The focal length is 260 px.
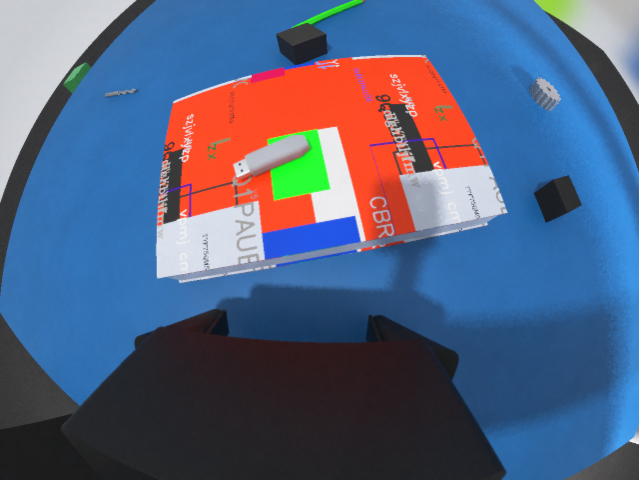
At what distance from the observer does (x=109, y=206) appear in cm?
18.1

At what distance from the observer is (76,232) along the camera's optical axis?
0.179 meters

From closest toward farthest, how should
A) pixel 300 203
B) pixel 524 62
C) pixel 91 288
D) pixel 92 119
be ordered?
pixel 300 203
pixel 91 288
pixel 524 62
pixel 92 119

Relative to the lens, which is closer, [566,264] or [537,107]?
[566,264]

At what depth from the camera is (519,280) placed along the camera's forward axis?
142 millimetres

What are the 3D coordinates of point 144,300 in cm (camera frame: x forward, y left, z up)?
(15.7, 13.0, -4.5)

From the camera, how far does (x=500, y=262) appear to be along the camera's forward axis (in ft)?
0.481

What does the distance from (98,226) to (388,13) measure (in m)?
0.404

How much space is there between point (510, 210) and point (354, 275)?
13.0cm

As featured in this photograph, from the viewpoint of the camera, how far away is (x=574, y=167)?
0.161 meters

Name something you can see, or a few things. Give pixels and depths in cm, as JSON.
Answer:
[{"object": "book", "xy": [326, 195], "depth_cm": 13.8}, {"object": "gear", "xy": [544, 94], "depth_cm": 16.7}, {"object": "pencil", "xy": [331, 12], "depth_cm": 22.2}, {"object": "plug", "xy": [272, 156], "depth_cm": 13.6}, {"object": "block", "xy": [557, 198], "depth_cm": 13.2}]

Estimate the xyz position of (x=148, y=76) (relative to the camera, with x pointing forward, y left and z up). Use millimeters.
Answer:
(229, 217, 207)

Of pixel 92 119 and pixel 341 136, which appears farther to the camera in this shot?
pixel 92 119

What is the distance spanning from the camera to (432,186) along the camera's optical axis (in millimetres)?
136

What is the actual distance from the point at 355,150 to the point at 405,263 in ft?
0.245

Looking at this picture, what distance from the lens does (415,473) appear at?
1.21 inches

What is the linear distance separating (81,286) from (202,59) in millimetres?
271

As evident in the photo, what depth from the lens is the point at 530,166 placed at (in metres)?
0.163
